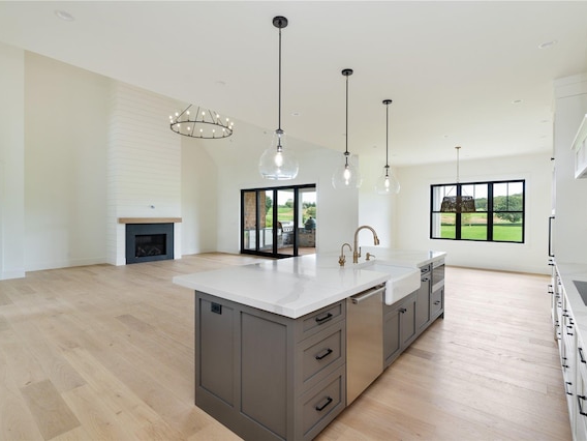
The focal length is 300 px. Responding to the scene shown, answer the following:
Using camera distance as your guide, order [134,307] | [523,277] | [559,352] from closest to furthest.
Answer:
[559,352] → [134,307] → [523,277]

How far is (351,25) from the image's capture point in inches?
97.0

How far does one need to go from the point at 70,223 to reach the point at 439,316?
27.3 feet

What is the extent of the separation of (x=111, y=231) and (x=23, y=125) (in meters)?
2.89

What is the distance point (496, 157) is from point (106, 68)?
326 inches

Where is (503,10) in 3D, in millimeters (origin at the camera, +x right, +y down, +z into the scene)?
(1576, -1567, 2211)

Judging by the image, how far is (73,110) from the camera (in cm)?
758

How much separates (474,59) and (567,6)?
0.80 m

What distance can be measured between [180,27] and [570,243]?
4.27 m

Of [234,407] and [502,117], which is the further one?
[502,117]

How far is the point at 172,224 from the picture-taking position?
890 cm

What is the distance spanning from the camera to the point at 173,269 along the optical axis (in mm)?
7353

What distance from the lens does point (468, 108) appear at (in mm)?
4192

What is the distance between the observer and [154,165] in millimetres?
8492

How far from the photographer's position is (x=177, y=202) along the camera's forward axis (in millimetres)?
9056

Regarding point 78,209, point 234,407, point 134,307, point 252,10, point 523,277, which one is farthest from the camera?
point 78,209

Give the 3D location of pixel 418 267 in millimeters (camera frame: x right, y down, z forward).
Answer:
(1260, 474, 3012)

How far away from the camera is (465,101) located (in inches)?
156

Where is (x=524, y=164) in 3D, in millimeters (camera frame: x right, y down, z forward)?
(5583, -1361, 7115)

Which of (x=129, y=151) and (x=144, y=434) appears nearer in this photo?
(x=144, y=434)

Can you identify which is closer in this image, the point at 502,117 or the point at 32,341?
the point at 32,341

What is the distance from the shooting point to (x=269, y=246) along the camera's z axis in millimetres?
9729

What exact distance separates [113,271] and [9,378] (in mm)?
4816
